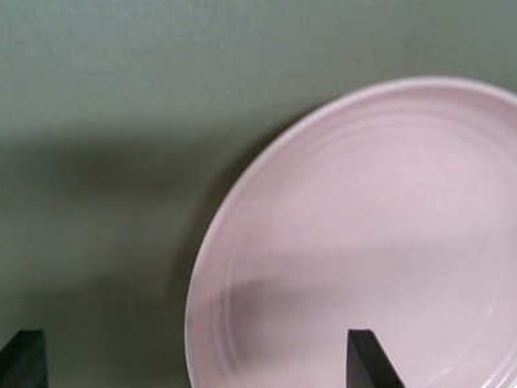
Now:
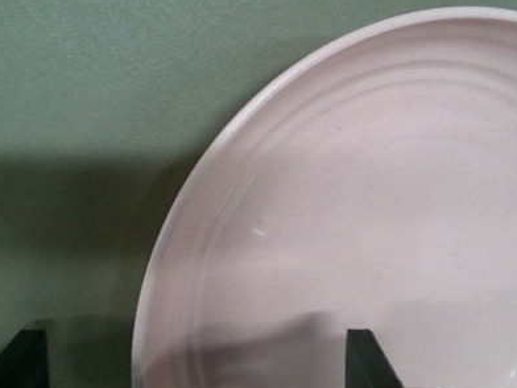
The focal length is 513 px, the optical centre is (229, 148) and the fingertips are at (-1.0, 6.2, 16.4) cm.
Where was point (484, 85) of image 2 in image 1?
[442, 123]
